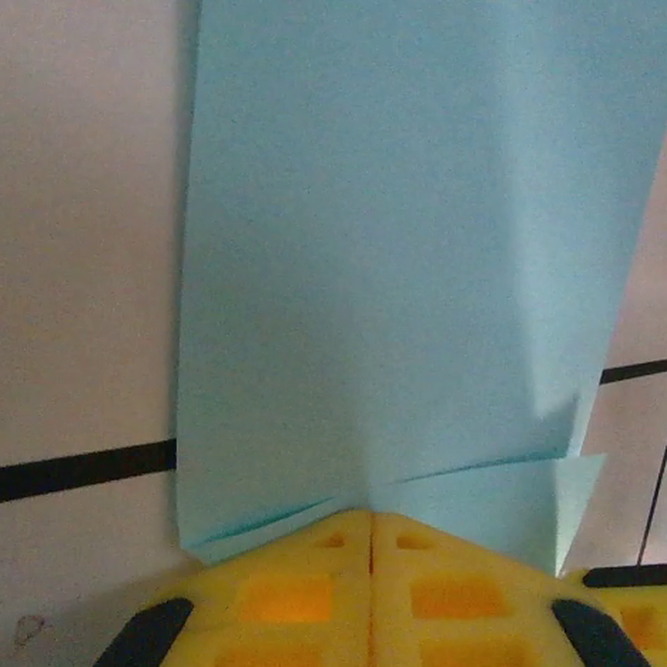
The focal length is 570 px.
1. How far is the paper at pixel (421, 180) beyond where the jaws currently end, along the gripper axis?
0.017 meters
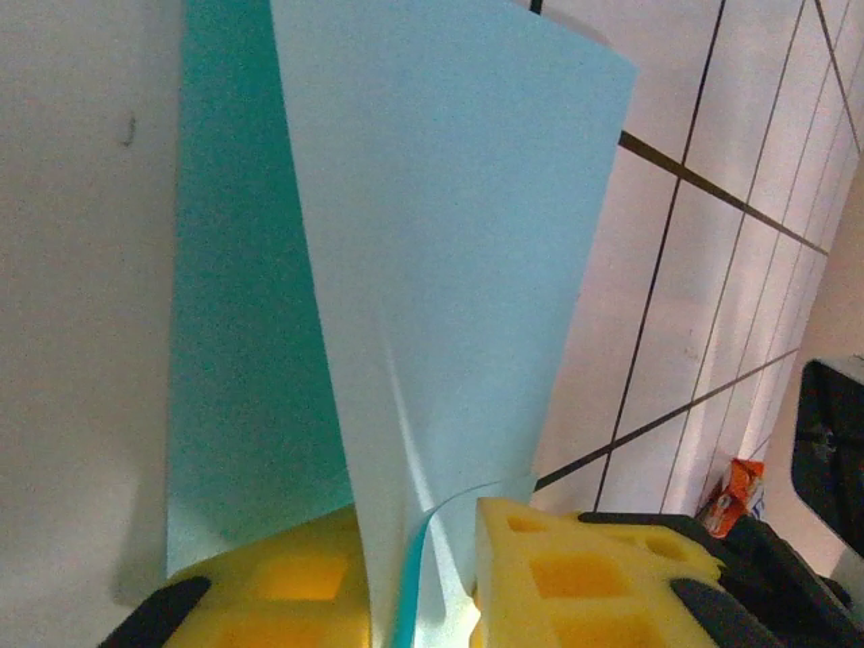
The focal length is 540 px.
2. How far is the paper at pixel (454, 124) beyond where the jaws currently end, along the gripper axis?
0.027 meters
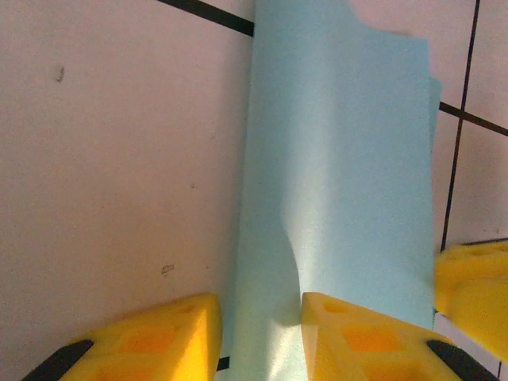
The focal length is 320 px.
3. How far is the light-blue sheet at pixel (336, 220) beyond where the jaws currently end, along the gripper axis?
0.024 meters
